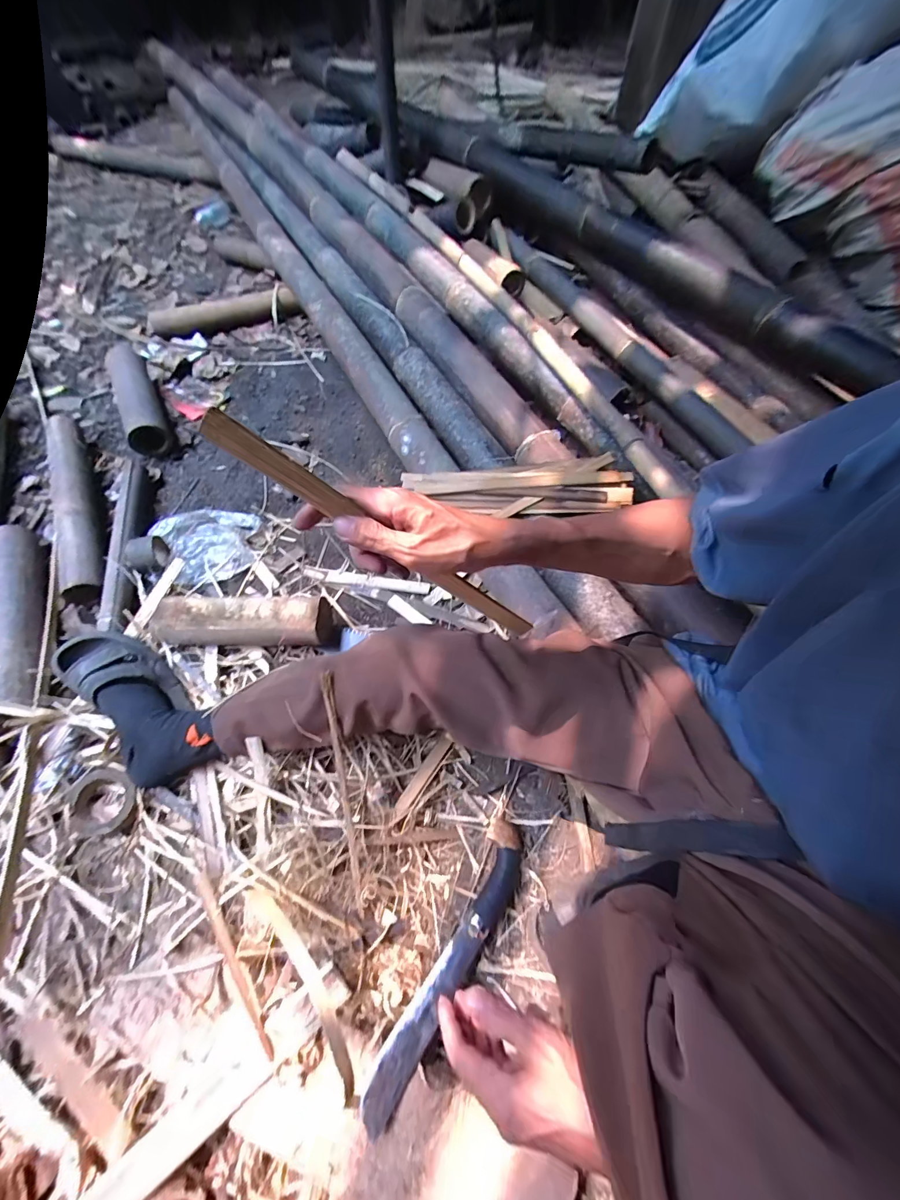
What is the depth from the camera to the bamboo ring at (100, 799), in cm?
56.9
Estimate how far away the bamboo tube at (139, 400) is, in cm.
93.0
